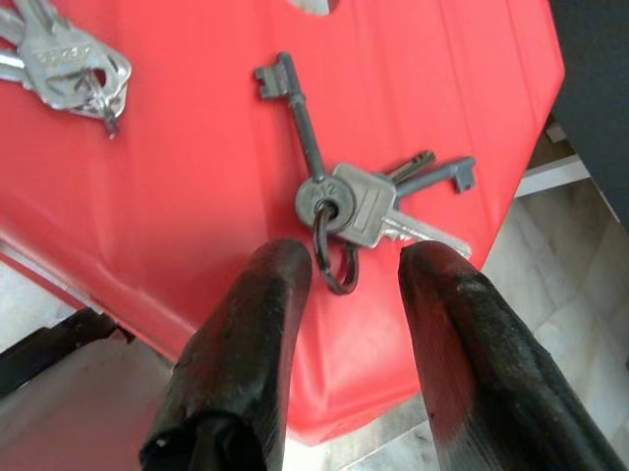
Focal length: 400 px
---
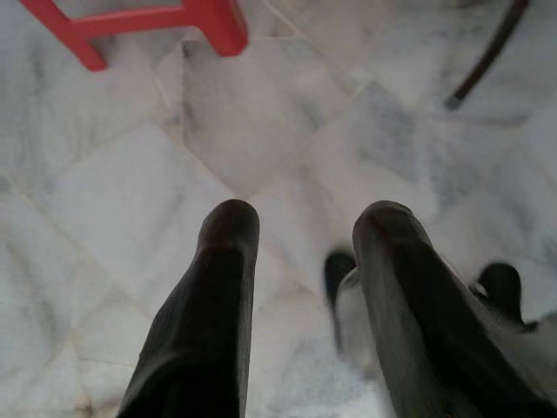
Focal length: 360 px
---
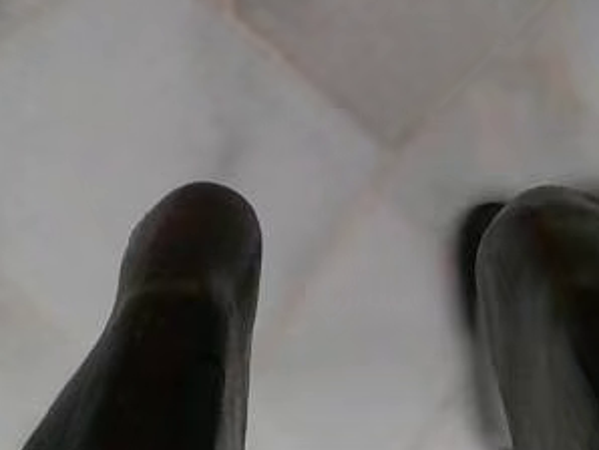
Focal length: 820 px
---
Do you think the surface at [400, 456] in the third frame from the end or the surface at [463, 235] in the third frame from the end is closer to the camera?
the surface at [463, 235] in the third frame from the end

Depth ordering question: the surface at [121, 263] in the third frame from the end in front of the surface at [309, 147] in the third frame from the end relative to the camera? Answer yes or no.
yes

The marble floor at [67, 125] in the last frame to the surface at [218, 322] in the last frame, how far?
62.2 cm

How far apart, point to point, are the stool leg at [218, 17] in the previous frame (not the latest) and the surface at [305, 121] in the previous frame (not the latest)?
22.8 cm

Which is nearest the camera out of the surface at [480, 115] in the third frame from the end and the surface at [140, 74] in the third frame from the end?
the surface at [140, 74] in the third frame from the end

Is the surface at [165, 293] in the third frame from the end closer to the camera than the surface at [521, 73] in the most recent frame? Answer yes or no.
yes

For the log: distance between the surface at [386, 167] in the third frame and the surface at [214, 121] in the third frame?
14.1 cm

